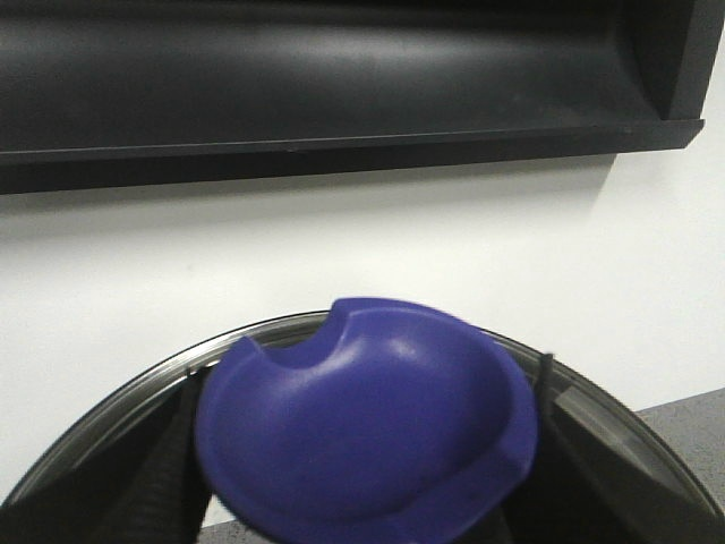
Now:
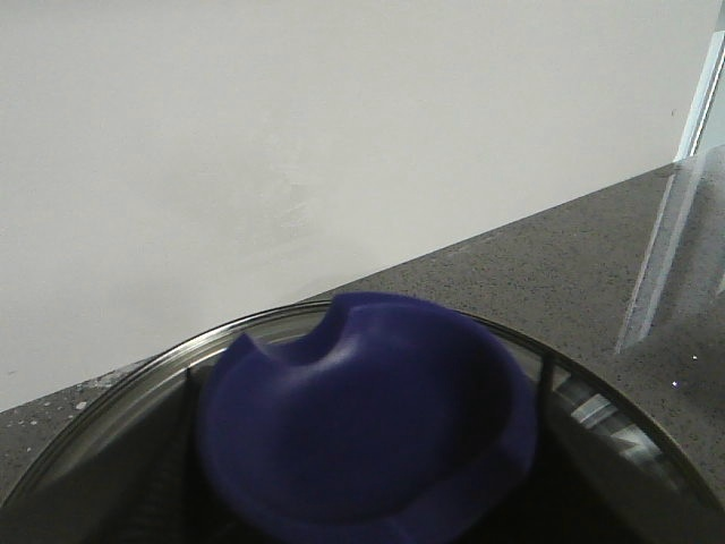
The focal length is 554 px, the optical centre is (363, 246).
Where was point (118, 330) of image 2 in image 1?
hidden
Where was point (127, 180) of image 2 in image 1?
hidden
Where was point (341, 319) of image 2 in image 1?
on the gripper
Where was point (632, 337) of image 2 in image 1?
out of view
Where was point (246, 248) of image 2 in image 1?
hidden
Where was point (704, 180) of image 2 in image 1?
out of view
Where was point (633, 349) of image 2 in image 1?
out of view
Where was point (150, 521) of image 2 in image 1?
on the gripper
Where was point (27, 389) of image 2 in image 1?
hidden
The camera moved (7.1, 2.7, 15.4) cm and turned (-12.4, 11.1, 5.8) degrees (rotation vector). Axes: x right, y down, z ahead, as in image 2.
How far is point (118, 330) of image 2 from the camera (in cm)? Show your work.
In image 1: hidden, so can't triangulate
Depth ≈ 36.7 cm
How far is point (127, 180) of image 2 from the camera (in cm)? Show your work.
In image 1: hidden, so can't triangulate
Depth ≈ 32.8 cm
